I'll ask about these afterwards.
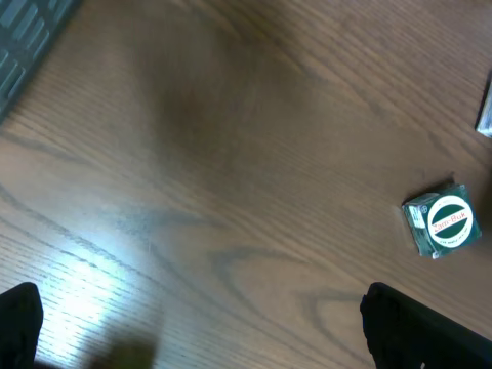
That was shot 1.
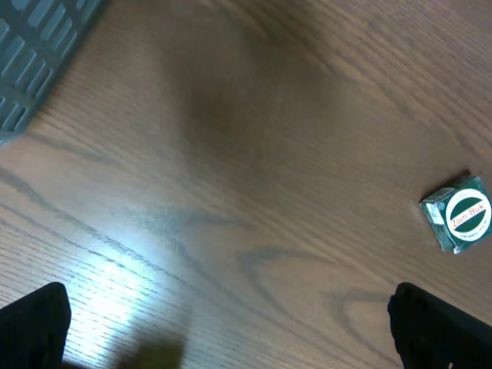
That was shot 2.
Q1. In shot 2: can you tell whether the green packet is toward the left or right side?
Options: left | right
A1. right

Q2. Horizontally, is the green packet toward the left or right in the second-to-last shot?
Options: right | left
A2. right

